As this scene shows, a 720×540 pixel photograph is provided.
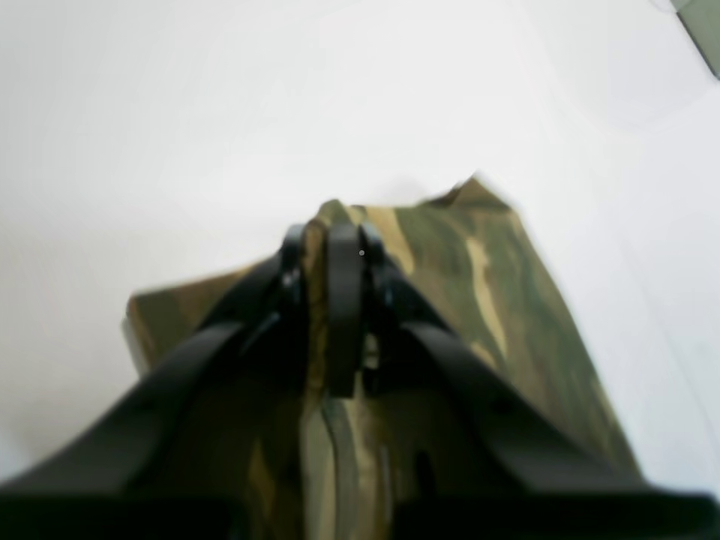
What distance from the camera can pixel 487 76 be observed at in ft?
1.157

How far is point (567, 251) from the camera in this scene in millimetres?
326

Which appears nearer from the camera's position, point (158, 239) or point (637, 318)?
point (158, 239)

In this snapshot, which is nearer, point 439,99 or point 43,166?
point 43,166

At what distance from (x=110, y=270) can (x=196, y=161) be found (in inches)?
3.07

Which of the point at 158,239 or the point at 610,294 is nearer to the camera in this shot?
the point at 158,239

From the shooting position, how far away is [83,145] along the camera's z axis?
0.678 ft

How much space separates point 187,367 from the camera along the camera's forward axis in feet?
0.220

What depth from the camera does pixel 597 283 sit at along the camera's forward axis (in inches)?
12.91

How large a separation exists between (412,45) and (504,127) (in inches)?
3.89

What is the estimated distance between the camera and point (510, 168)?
32.7 cm

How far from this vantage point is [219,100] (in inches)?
9.76

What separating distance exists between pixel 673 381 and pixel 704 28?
532 mm

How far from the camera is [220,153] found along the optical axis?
9.24 inches

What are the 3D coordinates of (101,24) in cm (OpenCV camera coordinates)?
(-15.8, -15.0, 23.6)

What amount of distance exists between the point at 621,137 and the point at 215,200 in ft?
1.257

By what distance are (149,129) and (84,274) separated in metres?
0.092

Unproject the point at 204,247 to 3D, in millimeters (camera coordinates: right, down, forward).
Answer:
(-83, -12, 211)

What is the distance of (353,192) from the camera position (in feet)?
0.855

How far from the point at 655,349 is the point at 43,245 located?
412 millimetres

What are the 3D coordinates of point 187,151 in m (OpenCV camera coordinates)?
(-0.100, -0.068, 0.227)
